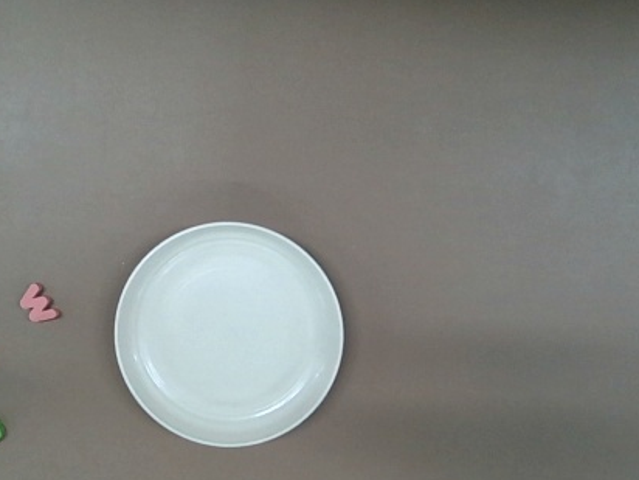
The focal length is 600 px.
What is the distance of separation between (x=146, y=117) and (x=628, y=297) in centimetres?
45.5

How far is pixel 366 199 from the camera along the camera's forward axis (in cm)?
53.7

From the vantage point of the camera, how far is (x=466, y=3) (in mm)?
536

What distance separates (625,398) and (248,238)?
0.37 meters

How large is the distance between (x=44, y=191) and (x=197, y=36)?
0.625ft

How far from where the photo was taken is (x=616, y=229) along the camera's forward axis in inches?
21.85

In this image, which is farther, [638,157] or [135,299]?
[638,157]

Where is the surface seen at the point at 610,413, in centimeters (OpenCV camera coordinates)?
(26.4, 15.9, 56.3)

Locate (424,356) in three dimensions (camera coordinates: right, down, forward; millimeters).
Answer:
(94, 106, 548)

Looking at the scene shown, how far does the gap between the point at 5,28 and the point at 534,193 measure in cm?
48.0

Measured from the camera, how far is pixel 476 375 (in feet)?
1.81

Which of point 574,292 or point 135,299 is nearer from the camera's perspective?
point 135,299

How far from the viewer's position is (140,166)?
20.51 inches

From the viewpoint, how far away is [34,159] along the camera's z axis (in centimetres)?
51.3

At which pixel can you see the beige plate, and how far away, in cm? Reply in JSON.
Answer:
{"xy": [230, 333], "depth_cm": 52.8}

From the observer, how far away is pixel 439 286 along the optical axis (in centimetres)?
54.6

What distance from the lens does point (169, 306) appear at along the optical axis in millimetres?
522
